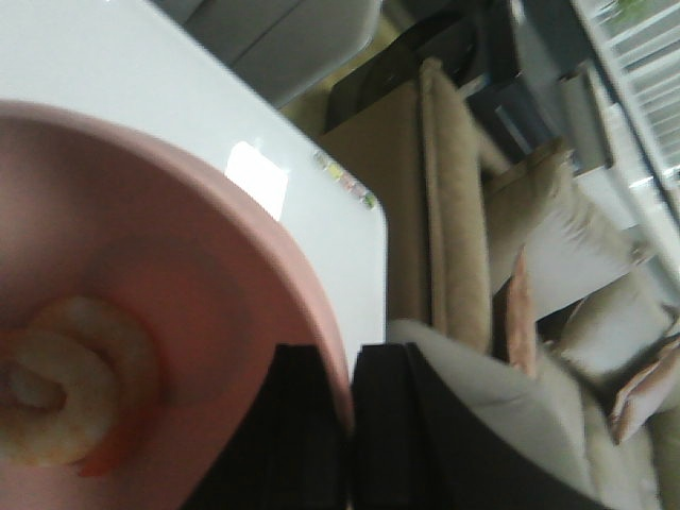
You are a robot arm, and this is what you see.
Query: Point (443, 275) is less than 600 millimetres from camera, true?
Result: No.
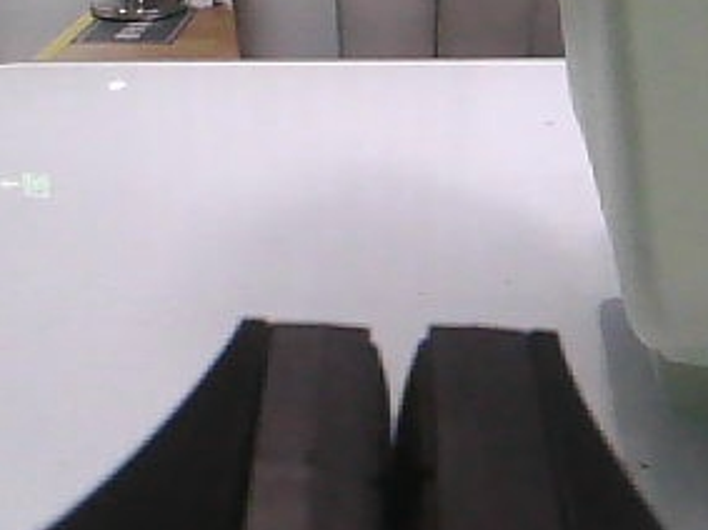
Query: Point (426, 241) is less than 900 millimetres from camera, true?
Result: Yes.
